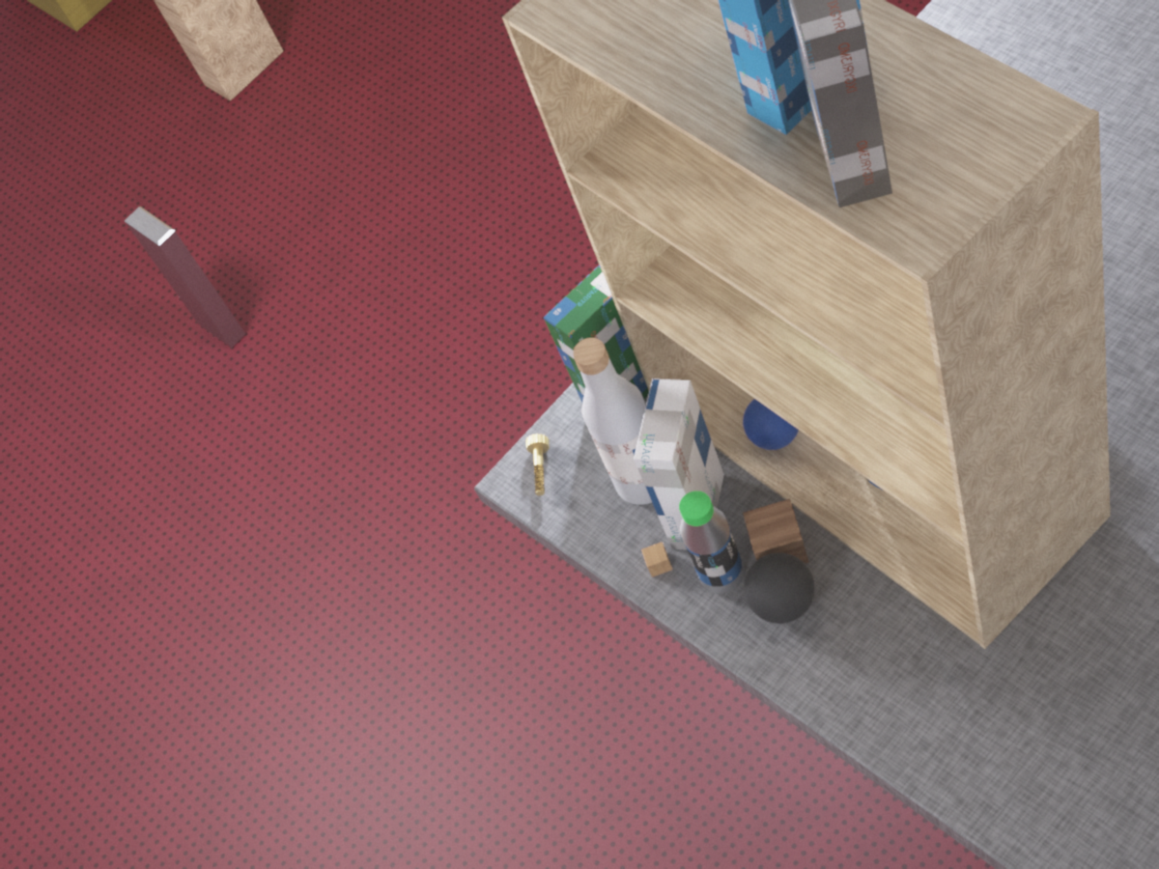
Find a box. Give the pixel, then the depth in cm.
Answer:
[842, 97], 121.0 cm

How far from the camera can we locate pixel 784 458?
1867mm

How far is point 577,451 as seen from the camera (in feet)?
6.365

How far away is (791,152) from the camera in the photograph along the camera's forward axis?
1.339 m

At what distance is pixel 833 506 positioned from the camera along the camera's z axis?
1.824 metres

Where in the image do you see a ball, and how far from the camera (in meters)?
(779,588), 1.726 meters

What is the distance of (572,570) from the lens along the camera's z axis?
2.848 meters

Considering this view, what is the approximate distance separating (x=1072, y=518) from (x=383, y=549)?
4.853 feet

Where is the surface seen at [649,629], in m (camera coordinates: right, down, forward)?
(0.103, 0.287, 2.762)

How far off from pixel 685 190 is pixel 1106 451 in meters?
0.441

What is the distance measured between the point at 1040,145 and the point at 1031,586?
549 millimetres

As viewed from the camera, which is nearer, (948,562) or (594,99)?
(594,99)

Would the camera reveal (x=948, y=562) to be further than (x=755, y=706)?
No

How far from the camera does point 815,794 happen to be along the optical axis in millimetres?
2563

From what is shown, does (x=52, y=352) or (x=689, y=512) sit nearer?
(x=689, y=512)

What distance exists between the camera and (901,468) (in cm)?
161.1

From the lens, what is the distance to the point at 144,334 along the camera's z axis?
3.326 m

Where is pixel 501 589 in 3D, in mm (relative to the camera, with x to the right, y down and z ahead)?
(-119, 237, 2861)

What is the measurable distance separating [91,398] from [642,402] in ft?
5.750
